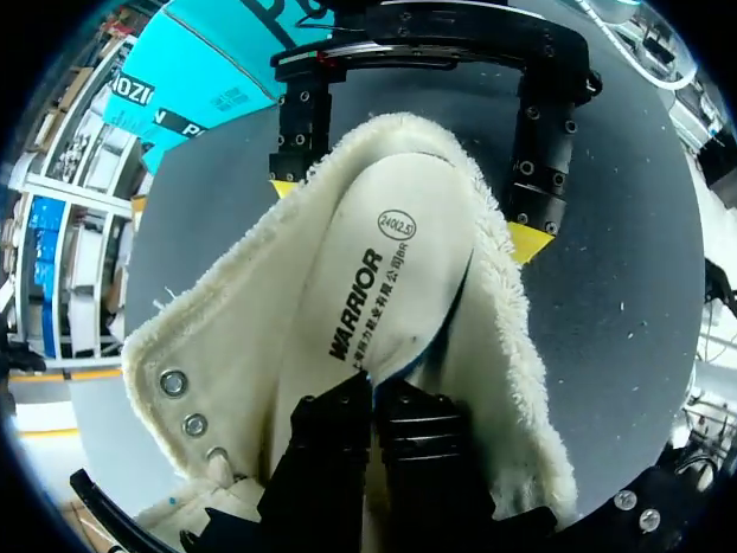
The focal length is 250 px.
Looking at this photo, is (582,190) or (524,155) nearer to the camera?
(524,155)

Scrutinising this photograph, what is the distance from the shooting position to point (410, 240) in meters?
0.102

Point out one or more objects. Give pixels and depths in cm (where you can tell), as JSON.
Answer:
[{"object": "shoe", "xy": [225, 352]}, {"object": "insole", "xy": [384, 281], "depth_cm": 10.5}]

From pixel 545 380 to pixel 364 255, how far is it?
10.7 centimetres

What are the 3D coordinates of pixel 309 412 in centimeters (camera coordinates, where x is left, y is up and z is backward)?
(2.0, -4.6, -7.5)

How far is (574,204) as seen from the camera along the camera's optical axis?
9.4 cm

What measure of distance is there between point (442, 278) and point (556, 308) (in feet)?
0.202

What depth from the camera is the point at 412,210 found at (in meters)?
0.102

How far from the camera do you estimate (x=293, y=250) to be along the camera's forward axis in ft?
0.319

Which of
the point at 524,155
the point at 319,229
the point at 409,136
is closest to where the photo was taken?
the point at 524,155

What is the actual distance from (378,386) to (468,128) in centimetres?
14.5

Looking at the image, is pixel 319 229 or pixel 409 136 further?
pixel 319 229

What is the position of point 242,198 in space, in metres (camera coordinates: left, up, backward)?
(0.099, 0.062, -0.171)

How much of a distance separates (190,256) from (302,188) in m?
0.178

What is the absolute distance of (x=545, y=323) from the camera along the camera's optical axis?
9.6 cm

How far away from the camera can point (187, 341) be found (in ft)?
0.190

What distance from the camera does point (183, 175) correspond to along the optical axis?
0.744 ft

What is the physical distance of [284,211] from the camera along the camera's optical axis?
0.085 meters
